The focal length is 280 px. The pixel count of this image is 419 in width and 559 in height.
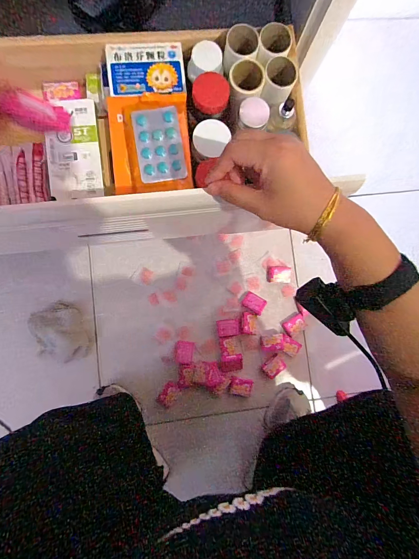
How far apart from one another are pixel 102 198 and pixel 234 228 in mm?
454

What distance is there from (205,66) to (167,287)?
0.448 m

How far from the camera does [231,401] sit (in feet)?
2.195

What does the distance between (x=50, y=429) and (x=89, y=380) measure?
31.2 cm

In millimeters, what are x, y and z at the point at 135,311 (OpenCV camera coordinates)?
(-179, 77, 691)

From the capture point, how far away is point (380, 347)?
0.390m

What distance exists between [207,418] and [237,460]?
11.0 cm

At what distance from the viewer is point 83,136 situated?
14.23 inches

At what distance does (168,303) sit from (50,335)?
0.284 meters

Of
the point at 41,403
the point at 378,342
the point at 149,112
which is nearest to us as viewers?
the point at 149,112

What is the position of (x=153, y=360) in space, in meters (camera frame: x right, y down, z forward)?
(-0.136, 0.195, 0.686)

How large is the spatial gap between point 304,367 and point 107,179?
60.8 cm

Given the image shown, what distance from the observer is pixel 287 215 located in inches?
10.36

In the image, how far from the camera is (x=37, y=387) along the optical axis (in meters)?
0.647

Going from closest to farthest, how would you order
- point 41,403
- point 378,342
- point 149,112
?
point 149,112 < point 378,342 < point 41,403

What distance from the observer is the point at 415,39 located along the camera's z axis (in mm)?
922

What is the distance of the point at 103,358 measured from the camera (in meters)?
0.678

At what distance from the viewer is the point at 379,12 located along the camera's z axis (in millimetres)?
985

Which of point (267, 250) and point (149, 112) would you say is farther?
point (267, 250)

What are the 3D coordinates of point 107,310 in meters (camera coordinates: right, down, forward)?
(-0.246, 0.074, 0.689)

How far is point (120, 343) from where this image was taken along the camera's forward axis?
2.250 feet

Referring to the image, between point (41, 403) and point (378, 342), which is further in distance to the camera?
point (41, 403)
